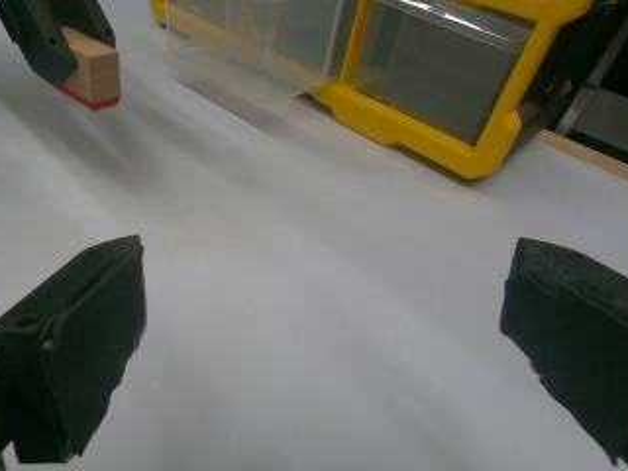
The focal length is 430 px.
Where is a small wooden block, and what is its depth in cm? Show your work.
Pixel: (95, 85)
Edge pixels: (91, 38), (91, 106)
Size in pixels = 106 - 38 = 68 px
Physical size: about 3.0 cm
Distance from the camera = focal length * physical size / size in pixels = 430 * 3.0 / 68 = 19.0 cm
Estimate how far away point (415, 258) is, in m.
0.23
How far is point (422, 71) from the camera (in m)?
0.30
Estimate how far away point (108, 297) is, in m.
0.08
